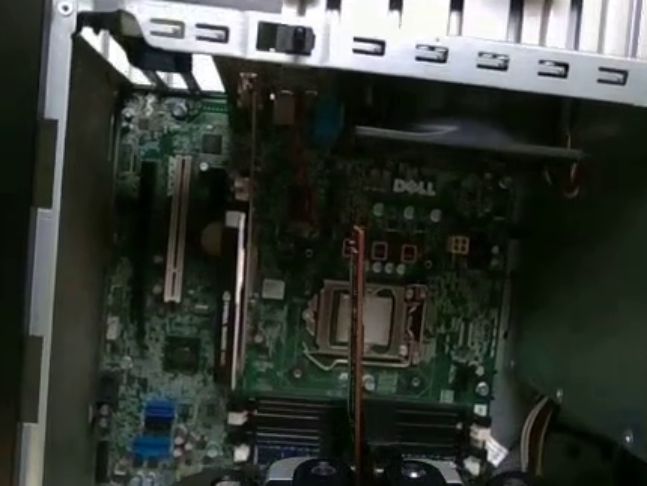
From the camera's point of view, is the spot at pixel 197,349 or the spot at pixel 623,321 farther away?
the spot at pixel 197,349
Give the depth of the spot at pixel 277,390 relative to the camera. Report lengths in mm.
370 millimetres
I need to know: is the spot at pixel 546,121 nearer the camera than the spot at pixel 611,127 is? Yes or no?
yes
How far from the spot at pixel 82,294 is the spot at pixel 546,121 (mm)?
247 millimetres
What is the distance between the camera and the spot at pixel 82,294 (mm)?
320 millimetres
Camera-to-spot at pixel 408,127 range (mm)?
228 millimetres
